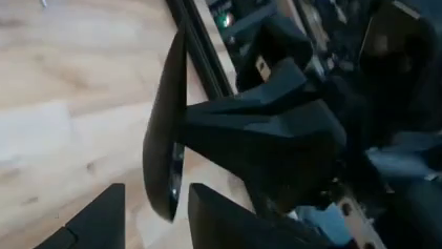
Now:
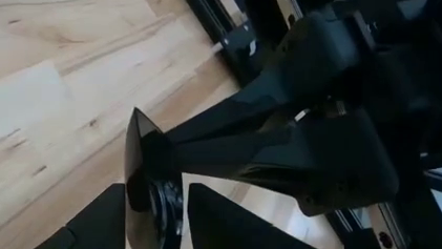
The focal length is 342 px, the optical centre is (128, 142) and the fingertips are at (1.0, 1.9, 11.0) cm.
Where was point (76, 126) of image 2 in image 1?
[73, 166]
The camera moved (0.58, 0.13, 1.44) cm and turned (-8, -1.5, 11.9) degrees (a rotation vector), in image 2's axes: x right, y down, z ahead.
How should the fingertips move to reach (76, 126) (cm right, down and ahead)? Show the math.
Same point in image 1: (73, 166)
Lens distortion: small
Corrected for the turn = (73, 166) rotated by (8, 1.5, -11.9) degrees = (83, 128)
Disparity in x = 83 - 76 = 7 px, too small to triangulate
Estimated depth ≈ 32.1 cm
Right of the camera = (x - centre x) * depth / focal length = (76 - 128) * 32.1 / 342 = -4.9 cm
Down from the camera = (y - centre y) * depth / focal length = (126 - 142) * 32.1 / 342 = -1.5 cm
Offset = (right, down, depth) - fingertips = (-4.9, -1.5, 32.1) - (1.0, 1.9, 11.0) = (-5.9, -3.4, 21.1) cm
If I closed now, would that point be between the fingertips? no
